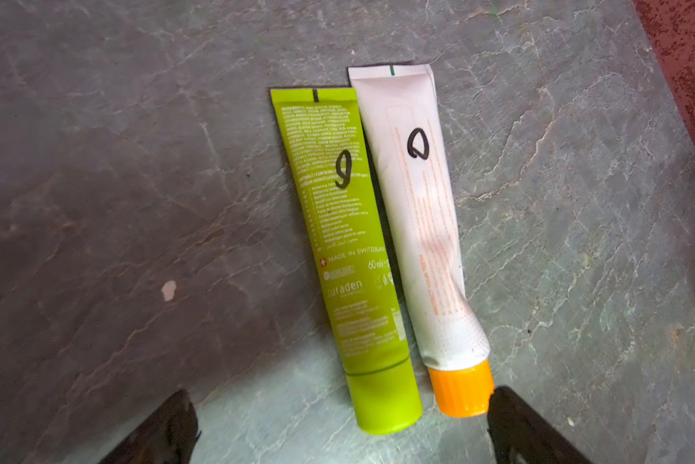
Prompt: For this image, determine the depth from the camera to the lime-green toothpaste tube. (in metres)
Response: about 0.163 metres

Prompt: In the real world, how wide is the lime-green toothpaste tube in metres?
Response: about 0.032 metres

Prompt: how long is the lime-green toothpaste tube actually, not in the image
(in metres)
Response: about 0.152 metres

